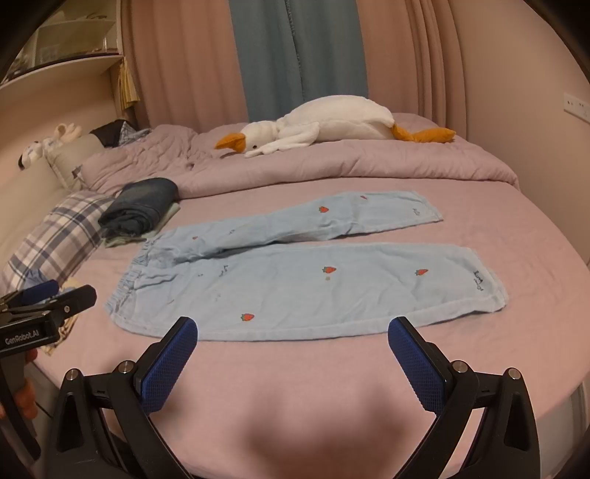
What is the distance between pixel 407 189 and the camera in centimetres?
58.1

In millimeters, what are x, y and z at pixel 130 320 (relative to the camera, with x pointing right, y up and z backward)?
(-295, -122, -324)

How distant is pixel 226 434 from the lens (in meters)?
0.18

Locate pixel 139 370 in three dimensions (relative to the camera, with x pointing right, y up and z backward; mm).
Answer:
(-56, -42, -60)

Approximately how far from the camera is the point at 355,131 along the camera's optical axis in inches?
30.24

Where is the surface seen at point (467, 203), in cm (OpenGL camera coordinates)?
(47.0, 13.2, -48.3)

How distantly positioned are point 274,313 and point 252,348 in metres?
0.06

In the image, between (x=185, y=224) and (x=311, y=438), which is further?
(x=185, y=224)

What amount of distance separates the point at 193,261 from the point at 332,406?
0.37m

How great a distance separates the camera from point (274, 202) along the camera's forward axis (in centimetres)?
60.8

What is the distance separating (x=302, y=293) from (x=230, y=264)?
0.15 metres

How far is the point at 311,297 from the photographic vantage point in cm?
32.5

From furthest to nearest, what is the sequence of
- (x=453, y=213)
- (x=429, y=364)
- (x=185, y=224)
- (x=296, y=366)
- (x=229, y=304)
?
(x=185, y=224) > (x=453, y=213) > (x=229, y=304) > (x=296, y=366) > (x=429, y=364)

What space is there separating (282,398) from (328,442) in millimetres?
72

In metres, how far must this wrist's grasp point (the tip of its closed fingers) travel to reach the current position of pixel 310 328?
0.17

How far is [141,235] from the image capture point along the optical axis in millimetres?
555

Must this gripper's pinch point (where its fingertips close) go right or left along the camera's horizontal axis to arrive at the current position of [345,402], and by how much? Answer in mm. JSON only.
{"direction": "right", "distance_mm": 53}

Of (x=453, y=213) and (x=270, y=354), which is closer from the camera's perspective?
(x=270, y=354)

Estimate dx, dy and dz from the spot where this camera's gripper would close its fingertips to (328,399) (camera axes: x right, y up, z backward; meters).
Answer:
(0.035, -0.121, -0.078)

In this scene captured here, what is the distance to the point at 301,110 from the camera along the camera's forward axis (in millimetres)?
820

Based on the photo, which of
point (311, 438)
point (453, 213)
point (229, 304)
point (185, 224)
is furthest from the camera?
point (185, 224)

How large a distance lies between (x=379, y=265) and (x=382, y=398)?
21.3 cm

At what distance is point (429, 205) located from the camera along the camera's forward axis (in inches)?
19.40

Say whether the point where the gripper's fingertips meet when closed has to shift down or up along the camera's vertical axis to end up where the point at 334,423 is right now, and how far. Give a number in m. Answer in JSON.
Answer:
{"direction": "down", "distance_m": 0.138}

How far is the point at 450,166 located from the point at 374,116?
0.35m

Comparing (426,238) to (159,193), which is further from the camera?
(159,193)

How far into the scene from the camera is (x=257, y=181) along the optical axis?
691 mm
